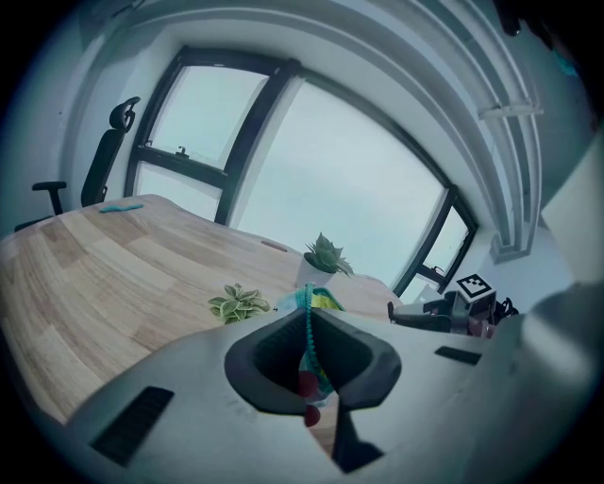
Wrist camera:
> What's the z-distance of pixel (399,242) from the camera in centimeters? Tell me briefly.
It's about 111.8 cm away.
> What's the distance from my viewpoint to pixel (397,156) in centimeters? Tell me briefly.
Roughly 87.1 cm.
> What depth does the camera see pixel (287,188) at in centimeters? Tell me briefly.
It's roughly 88.4 cm from the lens.
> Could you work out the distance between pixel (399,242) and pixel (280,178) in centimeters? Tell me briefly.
That's roughly 110.2 cm.
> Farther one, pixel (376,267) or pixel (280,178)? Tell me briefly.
Pixel (376,267) is further.
